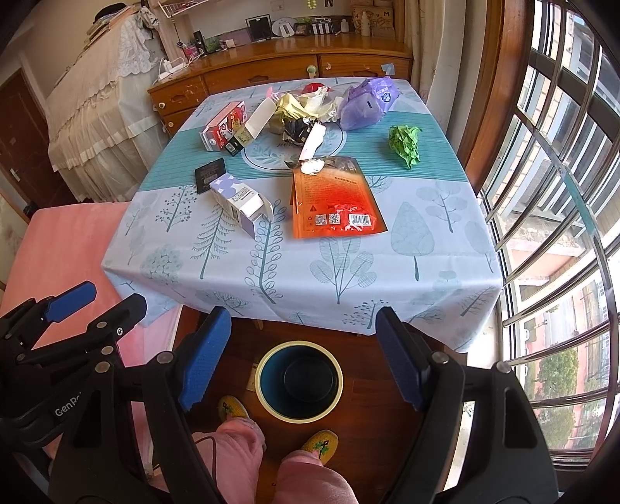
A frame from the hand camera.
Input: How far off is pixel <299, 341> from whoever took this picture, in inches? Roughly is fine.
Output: 25 in
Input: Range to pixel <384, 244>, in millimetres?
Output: 284 mm
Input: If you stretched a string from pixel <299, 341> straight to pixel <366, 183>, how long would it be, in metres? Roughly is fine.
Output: 0.47 m
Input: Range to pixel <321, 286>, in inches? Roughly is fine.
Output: 11 in
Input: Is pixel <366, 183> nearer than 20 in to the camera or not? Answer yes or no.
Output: Yes
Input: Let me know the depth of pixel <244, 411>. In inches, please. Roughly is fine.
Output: 28 in
